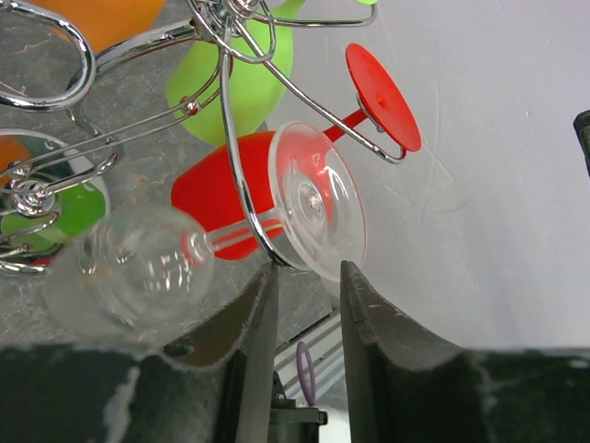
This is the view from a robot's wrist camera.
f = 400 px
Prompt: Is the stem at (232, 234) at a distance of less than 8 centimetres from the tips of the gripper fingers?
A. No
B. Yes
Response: A

